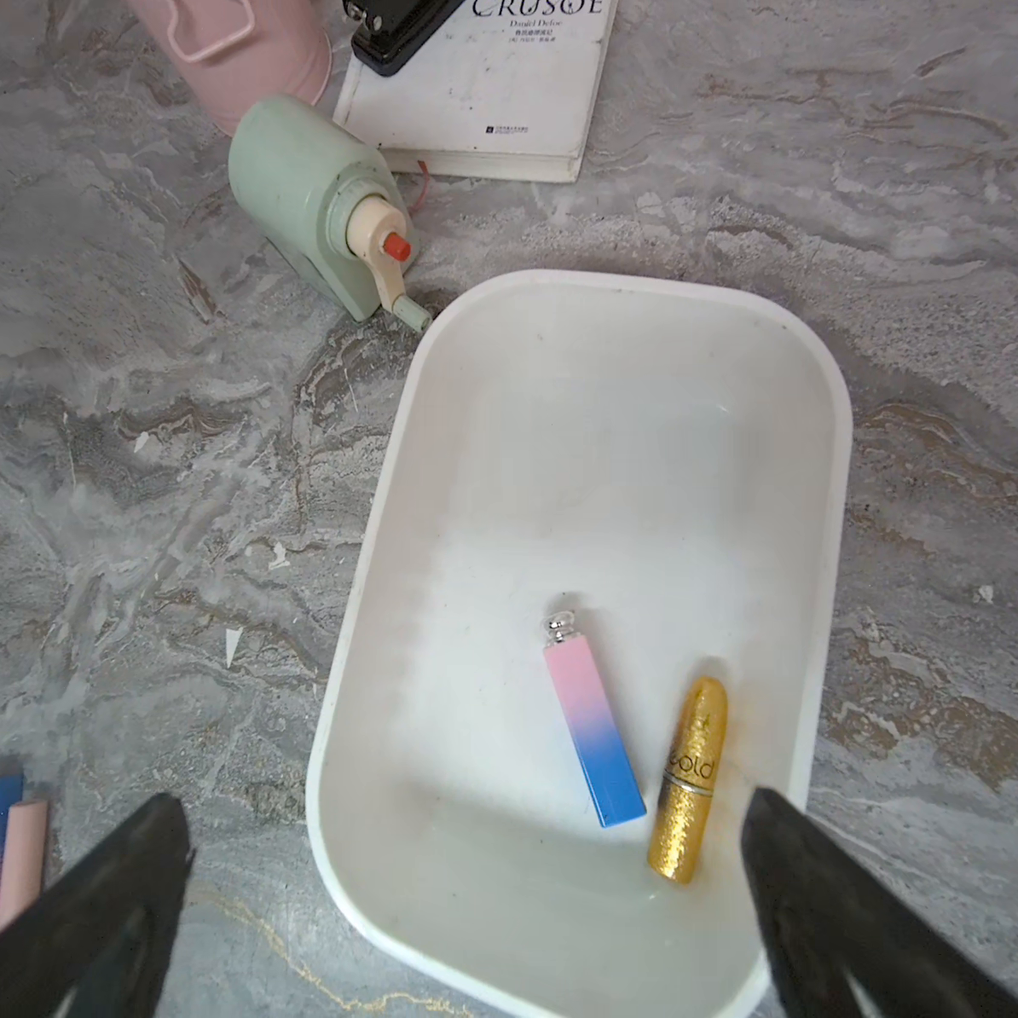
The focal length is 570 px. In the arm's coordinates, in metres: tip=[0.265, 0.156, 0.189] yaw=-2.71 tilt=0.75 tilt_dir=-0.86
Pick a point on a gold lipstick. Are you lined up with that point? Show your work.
Gold lipstick: at (697, 743)
Where the gripper would land if lowered straight down: (565, 724)
Error right in the image ≈ 0.054 m
Error up in the image ≈ -0.005 m
Image right, in the arm's axes = (cos(yaw), sin(yaw)) = (cos(-2.71), sin(-2.71)) = (-0.908, -0.418)
Image up, in the arm's axes = (-sin(yaw), cos(yaw)) = (0.418, -0.908)
Move = error right * image right + error up * image up = 0.054 * (-0.908, -0.418) + (-0.005) * (0.418, -0.908) = (-0.051, -0.018) m
Target = tip + move = (0.265, 0.156) + (-0.051, -0.018) = (0.214, 0.138) m
Distance to move = sqrt((-0.051)^2 + (-0.018)^2) = 0.054 m
Lined up (within 0.02 m)? 0.054 >= 0.02, so no
